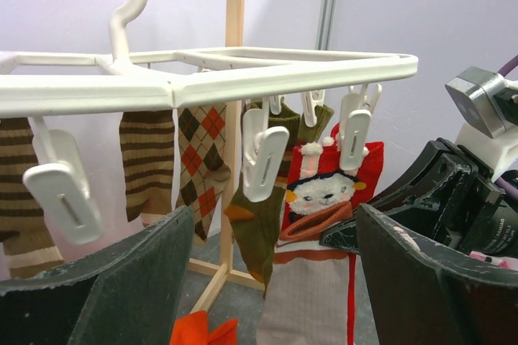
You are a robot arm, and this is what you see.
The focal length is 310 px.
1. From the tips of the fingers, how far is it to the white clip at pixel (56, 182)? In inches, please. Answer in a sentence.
From the fingertips, the distance to the white clip at pixel (56, 182) comes to 4.2 inches.
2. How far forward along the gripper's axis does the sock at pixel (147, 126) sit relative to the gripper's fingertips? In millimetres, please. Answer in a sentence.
The sock at pixel (147, 126) lies ahead of the gripper tips, along the gripper axis, by 240 millimetres.
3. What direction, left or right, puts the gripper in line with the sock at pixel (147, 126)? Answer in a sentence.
Relative to the end effector, the sock at pixel (147, 126) falls on the left.
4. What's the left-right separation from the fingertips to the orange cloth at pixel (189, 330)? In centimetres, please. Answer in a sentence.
Measured left/right from the fingertips, the orange cloth at pixel (189, 330) sits 14.1 centimetres left.
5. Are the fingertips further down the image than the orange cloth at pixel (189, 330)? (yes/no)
No.
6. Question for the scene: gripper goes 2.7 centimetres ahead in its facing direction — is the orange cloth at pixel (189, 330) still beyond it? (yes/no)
Yes.
